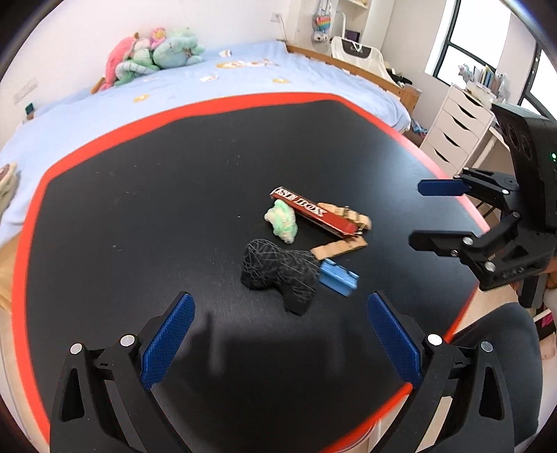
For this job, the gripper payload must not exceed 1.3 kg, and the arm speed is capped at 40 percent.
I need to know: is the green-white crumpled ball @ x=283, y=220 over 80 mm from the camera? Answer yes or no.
yes

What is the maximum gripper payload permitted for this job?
The maximum permitted gripper payload is 1.3 kg.

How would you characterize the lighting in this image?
Bright indoor lighting.

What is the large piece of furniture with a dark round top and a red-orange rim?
A round table.

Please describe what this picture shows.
Several small items, including crumpled pieces and narrow packets, lie grouped on a dark surface in a bedroom, with black robotic grippers visible at the bottom and right.

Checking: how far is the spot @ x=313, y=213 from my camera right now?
around 190 mm

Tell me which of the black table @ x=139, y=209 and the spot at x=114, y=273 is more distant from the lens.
the black table @ x=139, y=209

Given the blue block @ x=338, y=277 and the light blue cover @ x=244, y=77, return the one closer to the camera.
the blue block

